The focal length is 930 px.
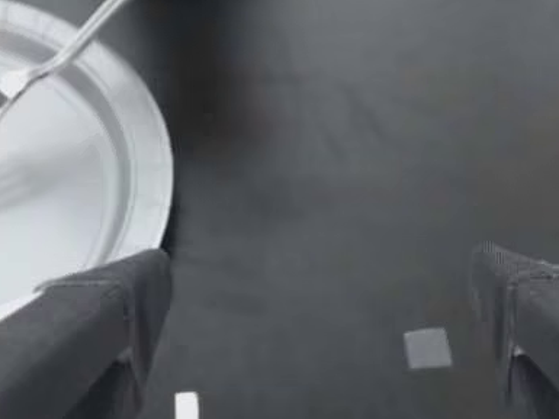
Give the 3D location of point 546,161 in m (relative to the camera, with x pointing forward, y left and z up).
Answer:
(0.442, -0.129, 0.023)

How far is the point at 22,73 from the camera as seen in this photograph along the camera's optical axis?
44.6cm

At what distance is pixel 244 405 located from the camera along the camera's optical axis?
1.244 ft

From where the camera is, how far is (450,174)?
440mm

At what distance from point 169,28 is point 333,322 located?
0.19 meters

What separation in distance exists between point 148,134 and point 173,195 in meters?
0.03

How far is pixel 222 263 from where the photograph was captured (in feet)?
1.37

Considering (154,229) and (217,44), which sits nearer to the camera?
(154,229)

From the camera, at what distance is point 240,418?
37.6cm

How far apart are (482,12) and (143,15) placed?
18.3 cm

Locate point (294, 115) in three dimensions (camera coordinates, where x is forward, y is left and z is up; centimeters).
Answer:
(46.3, -0.7, 4.7)

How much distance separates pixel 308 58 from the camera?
19.05 inches

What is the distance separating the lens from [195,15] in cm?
50.2

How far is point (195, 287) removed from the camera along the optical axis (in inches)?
16.15

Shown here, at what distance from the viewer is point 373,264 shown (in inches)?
16.28

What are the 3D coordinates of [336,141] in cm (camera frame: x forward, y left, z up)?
(45.3, -2.8, 3.3)

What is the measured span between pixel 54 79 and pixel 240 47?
95 millimetres

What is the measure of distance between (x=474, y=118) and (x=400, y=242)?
84 millimetres

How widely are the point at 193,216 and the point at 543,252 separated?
0.527 ft
